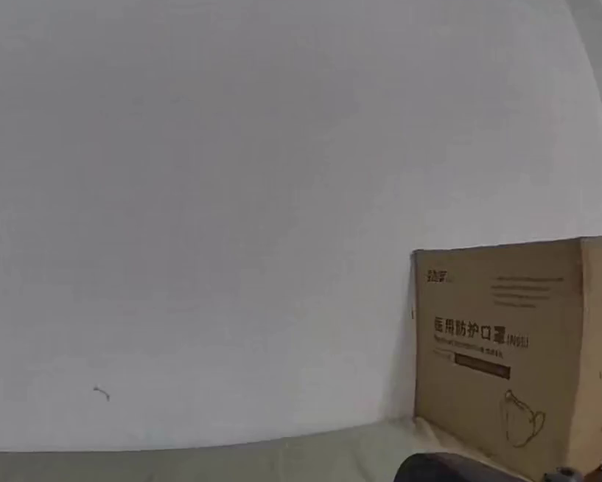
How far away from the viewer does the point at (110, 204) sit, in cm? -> 99.2
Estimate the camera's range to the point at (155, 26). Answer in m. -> 1.069
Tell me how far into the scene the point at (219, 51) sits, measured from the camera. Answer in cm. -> 112.7
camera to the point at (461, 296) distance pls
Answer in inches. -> 42.8
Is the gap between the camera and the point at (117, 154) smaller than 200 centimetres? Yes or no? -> yes
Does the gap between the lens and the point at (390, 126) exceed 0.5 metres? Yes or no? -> yes
